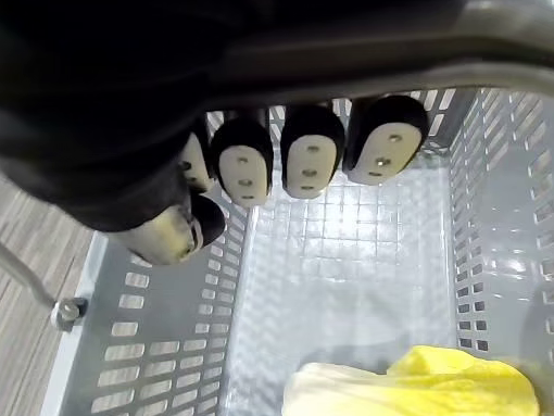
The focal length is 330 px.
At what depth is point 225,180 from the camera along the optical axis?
9.6cm

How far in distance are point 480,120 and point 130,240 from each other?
28.4 centimetres

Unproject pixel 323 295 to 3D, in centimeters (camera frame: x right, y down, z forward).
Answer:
(4.6, 8.9, 33.5)

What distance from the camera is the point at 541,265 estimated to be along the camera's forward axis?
0.167 meters

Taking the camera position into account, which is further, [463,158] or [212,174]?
[463,158]

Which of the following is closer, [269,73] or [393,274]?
[269,73]

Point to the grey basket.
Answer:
(159, 368)

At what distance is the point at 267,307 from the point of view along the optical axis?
0.340 meters

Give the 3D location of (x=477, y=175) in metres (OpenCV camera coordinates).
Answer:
(0.159, -0.026, 0.276)

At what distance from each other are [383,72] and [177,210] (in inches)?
2.12

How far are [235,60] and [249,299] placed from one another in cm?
31.4

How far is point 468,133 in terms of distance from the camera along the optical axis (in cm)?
30.1

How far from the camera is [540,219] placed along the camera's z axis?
17.2cm

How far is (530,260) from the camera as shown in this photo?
180 mm

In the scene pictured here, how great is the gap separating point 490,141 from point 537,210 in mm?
92

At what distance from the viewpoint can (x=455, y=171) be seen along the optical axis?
13.06 inches

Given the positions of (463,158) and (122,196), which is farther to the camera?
(463,158)

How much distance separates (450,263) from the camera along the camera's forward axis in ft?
1.058
